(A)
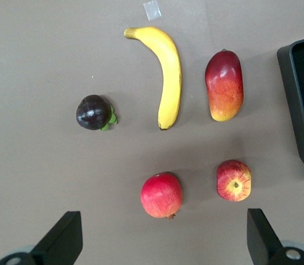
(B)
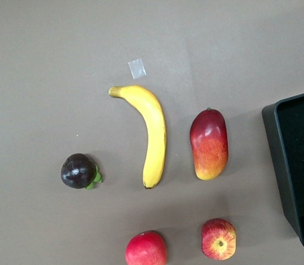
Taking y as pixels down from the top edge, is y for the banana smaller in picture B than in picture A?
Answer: no
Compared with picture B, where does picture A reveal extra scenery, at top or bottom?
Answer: bottom
